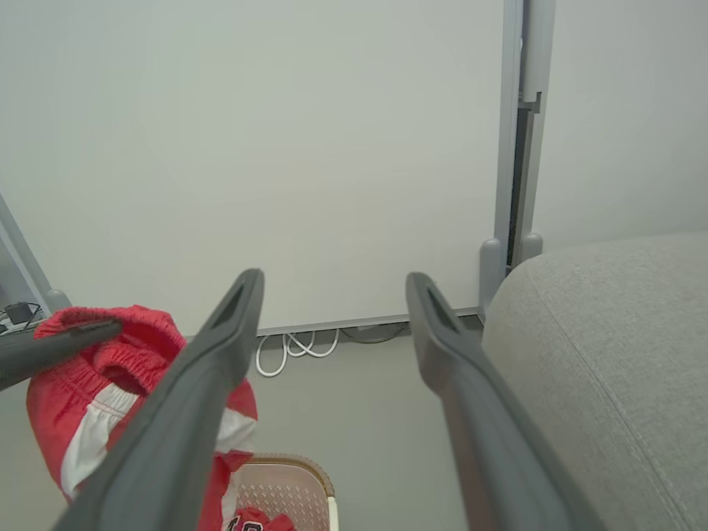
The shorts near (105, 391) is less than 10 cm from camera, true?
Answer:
No.
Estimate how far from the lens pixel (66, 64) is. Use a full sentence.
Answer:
The camera is separated from pixel (66, 64) by 55.0 cm.
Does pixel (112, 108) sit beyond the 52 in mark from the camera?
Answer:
No.
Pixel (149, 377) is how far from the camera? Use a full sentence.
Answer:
The distance from the camera to pixel (149, 377) is 20.8 cm.
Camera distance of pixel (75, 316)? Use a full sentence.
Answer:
The camera is separated from pixel (75, 316) by 20.1 cm.
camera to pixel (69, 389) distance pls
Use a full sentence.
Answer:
From where the picture was taken, pixel (69, 389) is about 18.9 cm away.
